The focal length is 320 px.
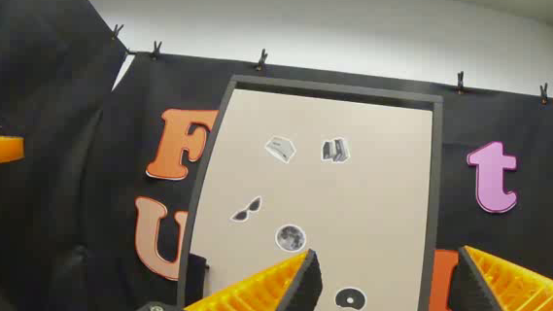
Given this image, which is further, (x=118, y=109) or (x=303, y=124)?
(x=118, y=109)

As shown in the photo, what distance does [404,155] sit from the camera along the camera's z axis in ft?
1.57

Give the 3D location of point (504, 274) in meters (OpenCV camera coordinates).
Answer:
(0.087, 0.062, 0.097)

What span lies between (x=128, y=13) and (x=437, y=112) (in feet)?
7.43

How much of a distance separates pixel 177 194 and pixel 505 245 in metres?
1.06

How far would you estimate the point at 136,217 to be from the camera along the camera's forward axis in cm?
98.4

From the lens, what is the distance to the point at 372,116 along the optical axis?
1.690ft

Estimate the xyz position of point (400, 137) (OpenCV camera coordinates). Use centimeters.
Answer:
(20.6, -3.2, 48.9)

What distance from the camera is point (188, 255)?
1.709 feet

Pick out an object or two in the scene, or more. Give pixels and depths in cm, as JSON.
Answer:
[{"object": "cabinet door", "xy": [325, 238], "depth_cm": 48.3}]

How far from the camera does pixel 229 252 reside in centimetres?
51.2

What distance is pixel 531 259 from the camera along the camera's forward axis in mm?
712

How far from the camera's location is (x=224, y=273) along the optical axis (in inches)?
19.79

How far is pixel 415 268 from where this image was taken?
0.42 m

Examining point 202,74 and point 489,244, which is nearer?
point 489,244

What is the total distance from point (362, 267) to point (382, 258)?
0.120 ft

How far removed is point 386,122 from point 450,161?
54.6 centimetres

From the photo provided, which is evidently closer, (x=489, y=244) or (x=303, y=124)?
(x=303, y=124)
